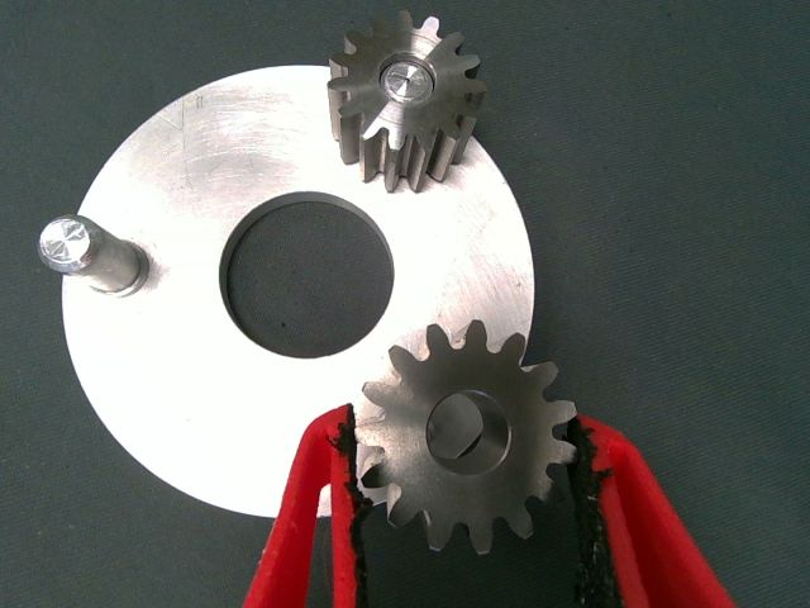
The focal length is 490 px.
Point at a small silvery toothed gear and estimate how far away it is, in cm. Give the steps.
Pixel: (406, 95)
Opposite edges: (333, 78), (474, 124)
Size in pixels = sqrt((474 - 333)^2 + (124 - 78)^2) = 148 px
True size: about 3.8 cm
Depth = focal length * true size / size in pixels = 490 * 3.8 / 148 = 12.6 cm
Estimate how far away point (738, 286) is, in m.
0.16
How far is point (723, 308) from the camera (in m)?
0.16
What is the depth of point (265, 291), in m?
0.15
